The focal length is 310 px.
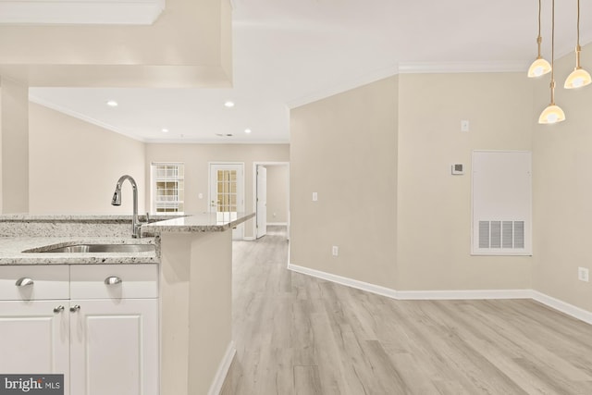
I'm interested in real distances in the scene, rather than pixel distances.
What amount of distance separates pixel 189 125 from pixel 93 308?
5432 millimetres

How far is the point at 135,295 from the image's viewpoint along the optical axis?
137 centimetres

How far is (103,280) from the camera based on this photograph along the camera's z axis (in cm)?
137

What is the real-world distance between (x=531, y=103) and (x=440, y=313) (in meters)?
2.48

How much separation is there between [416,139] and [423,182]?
48cm

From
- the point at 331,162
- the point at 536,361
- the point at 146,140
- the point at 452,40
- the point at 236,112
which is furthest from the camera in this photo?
the point at 146,140

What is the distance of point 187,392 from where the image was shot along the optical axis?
1354mm

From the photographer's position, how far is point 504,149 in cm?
343

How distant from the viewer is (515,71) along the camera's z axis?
11.2ft

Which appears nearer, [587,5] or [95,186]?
[587,5]

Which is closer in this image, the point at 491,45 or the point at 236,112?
the point at 491,45

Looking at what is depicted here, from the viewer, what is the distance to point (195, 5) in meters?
2.01

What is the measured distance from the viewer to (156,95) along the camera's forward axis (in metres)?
4.47

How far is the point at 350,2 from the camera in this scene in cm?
237

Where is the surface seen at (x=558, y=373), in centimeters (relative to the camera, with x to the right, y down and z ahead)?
(168, 113, 201)

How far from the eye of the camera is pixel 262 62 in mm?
3359

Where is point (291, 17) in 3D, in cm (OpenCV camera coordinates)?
(-3, -146, 254)

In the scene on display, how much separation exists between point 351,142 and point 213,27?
7.61 feet

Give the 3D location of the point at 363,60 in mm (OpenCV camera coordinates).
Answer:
(716, -1461, 3340)

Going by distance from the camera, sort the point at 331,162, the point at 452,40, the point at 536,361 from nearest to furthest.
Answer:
the point at 536,361
the point at 452,40
the point at 331,162

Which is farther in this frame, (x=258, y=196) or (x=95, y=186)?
(x=258, y=196)

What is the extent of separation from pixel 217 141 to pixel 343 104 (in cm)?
455

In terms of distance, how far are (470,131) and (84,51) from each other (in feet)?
11.7
